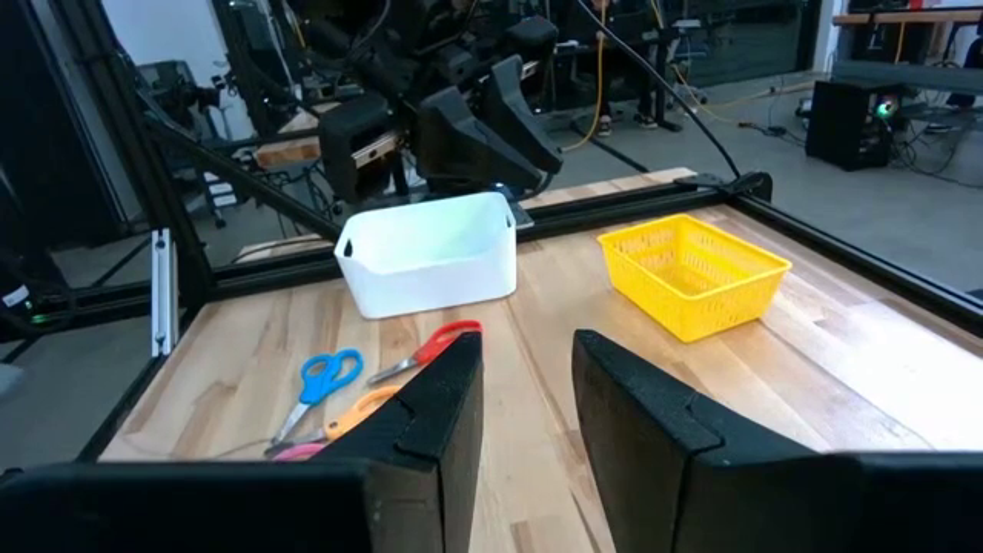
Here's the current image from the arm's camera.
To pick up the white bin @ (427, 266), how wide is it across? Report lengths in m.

0.186

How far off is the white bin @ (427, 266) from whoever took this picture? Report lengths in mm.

524

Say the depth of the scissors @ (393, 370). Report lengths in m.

0.461

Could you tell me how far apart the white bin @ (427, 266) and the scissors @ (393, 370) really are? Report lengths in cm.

11.8

